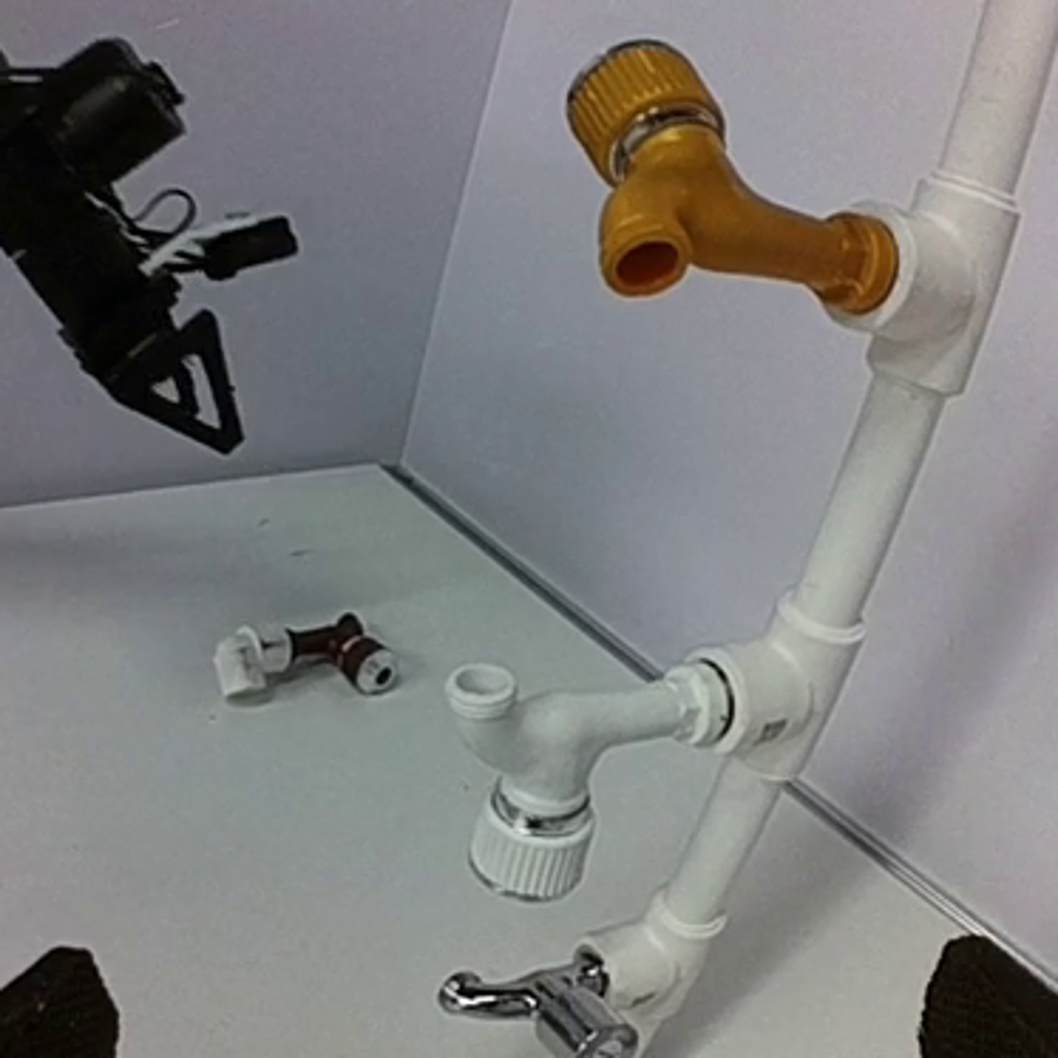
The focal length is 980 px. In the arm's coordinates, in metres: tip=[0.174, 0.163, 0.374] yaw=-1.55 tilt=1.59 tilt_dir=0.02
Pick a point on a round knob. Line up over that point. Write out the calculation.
Round knob: at (639, 83)
Spot straight below the gripper: below the image
Error right in the image ≈ 0.006 m
Error up in the image ≈ 0.189 m
Image right, in the arm's axes = (cos(yaw), sin(yaw)) = (cos(-1.55), sin(-1.55)) = (0.021, -1.000)
Image up, in the arm's axes = (-sin(yaw), cos(yaw)) = (1.000, 0.021)
Move = error right × image right + error up × image up = 0.006 × (0.021, -1.000) + 0.189 × (1.000, 0.021) = (0.189, -0.002) m
New position = tip + move = (0.174, 0.163) + (0.189, -0.002) = (0.363, 0.161) m
Length of the move = √(0.189² + (-0.002)²) = 0.189 m
Lined up before the move (within 0.02 m)? 0.189 ≥ 0.02, so no
